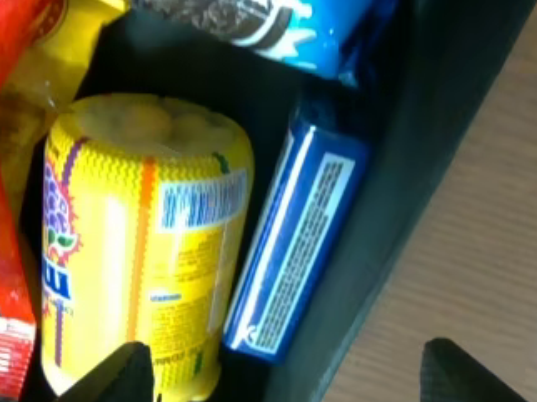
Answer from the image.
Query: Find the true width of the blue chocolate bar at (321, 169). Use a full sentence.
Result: The breadth of the blue chocolate bar at (321, 169) is about 2.0 centimeters.
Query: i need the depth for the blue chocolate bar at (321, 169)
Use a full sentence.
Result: The camera sees the blue chocolate bar at (321, 169) at a depth of 13.9 centimeters.
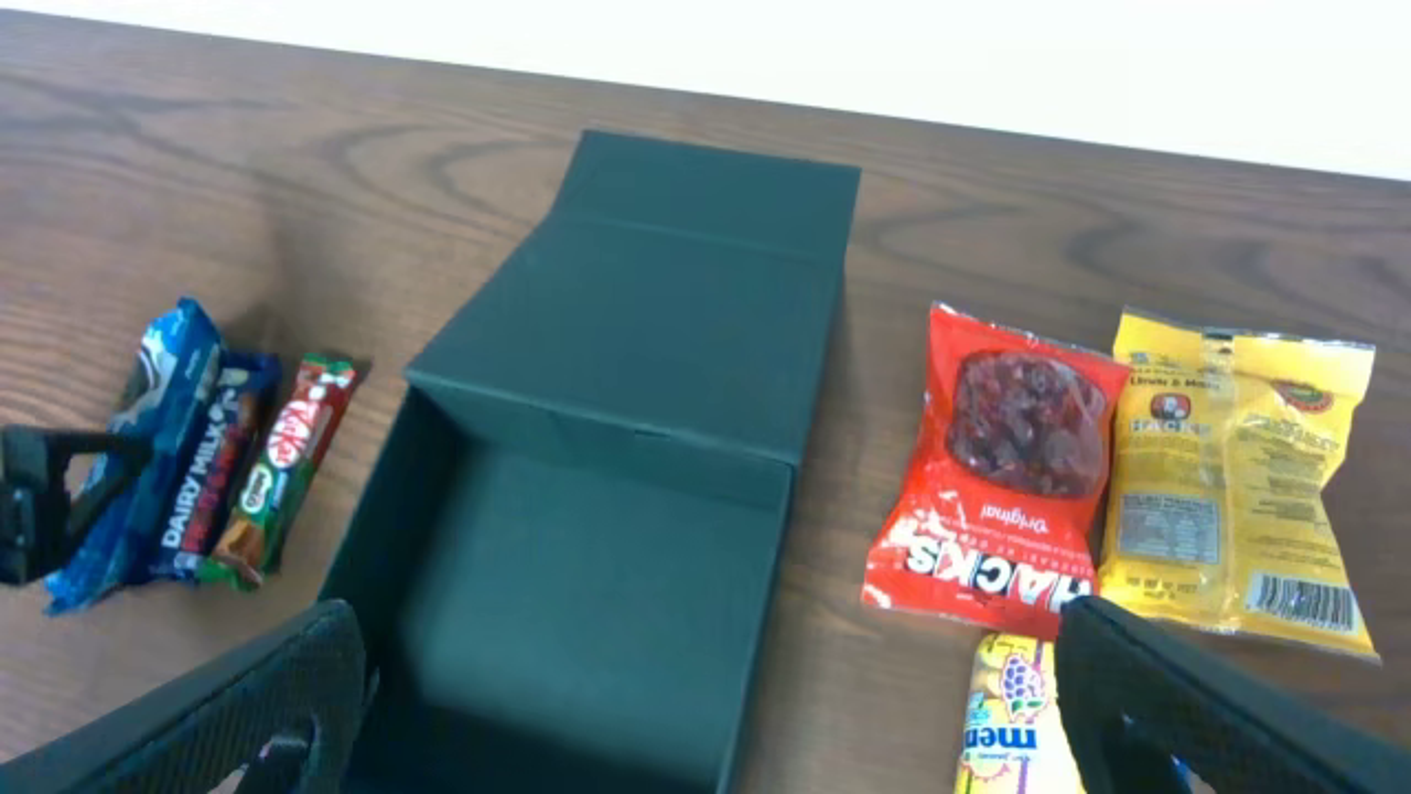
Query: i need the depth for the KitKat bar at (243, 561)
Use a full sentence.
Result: The camera sees the KitKat bar at (243, 561) at a depth of 38.6 centimeters.
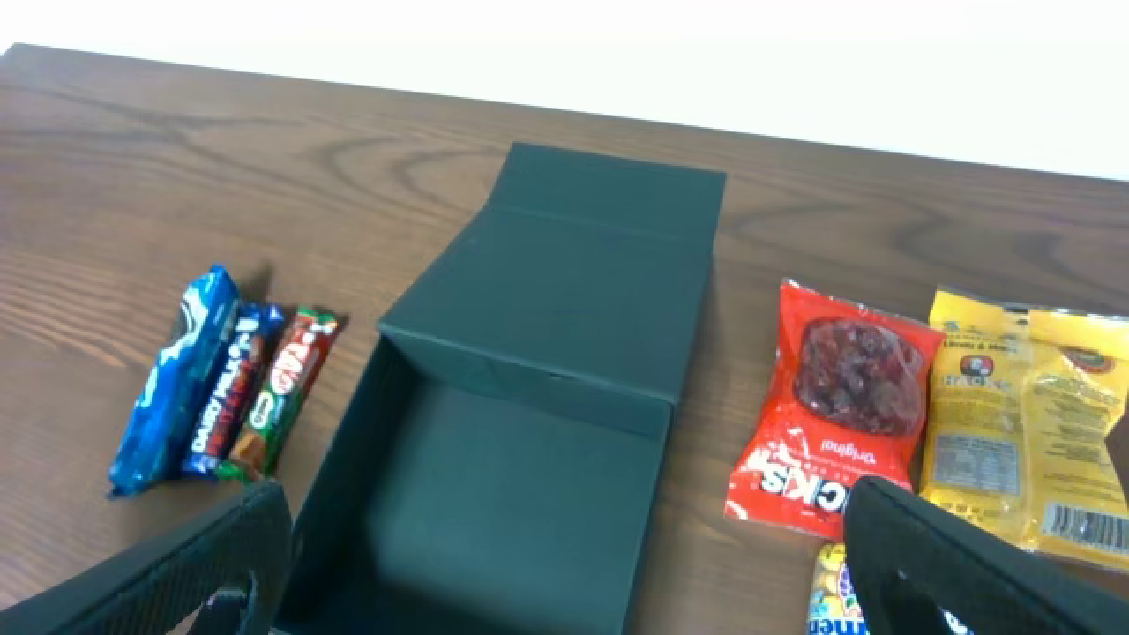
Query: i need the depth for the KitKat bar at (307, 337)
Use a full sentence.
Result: The camera sees the KitKat bar at (307, 337) at a depth of 44.9 centimeters.
